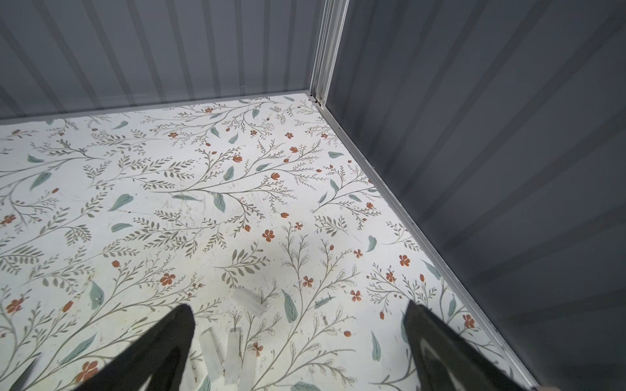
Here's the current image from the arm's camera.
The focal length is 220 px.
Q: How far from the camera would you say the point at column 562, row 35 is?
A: 20.8 cm
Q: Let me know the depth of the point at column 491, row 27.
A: 25.3 cm
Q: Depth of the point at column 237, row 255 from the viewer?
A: 28.8 cm
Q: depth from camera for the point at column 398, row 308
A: 27.8 cm
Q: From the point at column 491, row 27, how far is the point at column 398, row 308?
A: 33.0 cm
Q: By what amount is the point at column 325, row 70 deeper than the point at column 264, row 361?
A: 31.7 cm
